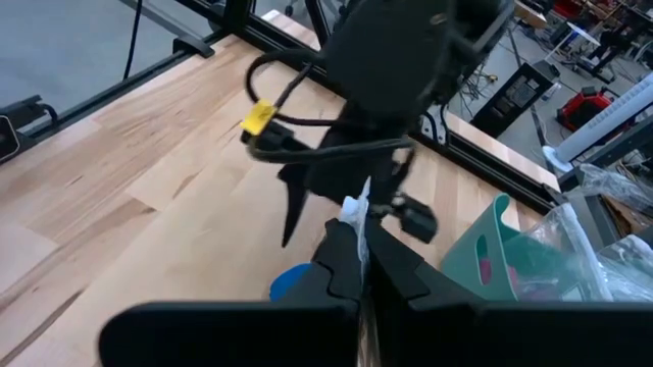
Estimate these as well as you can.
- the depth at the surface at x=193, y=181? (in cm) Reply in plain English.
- 37.9 cm, roughly.
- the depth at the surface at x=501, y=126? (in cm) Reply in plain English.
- 235.8 cm, roughly.
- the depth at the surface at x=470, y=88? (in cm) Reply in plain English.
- 293.2 cm, roughly.
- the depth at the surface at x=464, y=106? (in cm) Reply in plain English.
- 265.7 cm, roughly.
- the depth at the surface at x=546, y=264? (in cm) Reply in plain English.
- 34.6 cm, roughly.
